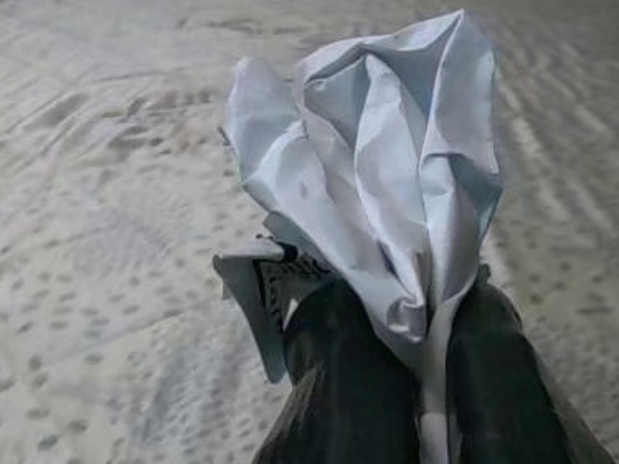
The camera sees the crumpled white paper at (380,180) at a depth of 89 millimetres.
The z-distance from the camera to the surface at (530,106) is 647 millimetres.
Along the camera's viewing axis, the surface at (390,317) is 73 millimetres out.
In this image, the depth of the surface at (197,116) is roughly 594 millimetres.
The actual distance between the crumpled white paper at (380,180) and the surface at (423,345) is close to 26 millimetres.
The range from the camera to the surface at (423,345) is 73 millimetres.
